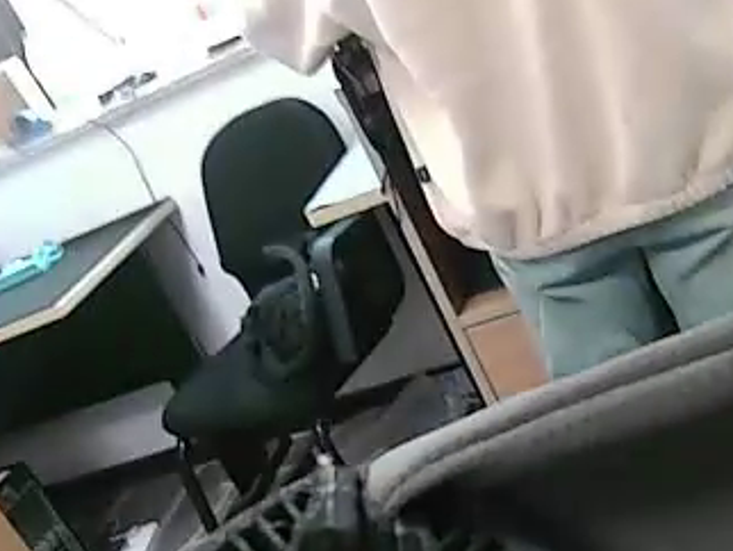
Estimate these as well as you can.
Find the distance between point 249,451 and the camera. 2386 mm.
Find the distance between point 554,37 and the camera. 1002 mm.
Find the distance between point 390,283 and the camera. 2287 mm.
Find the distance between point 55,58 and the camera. 2595 mm.
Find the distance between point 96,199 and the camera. 2669 mm.
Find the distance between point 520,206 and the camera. 1105 mm.
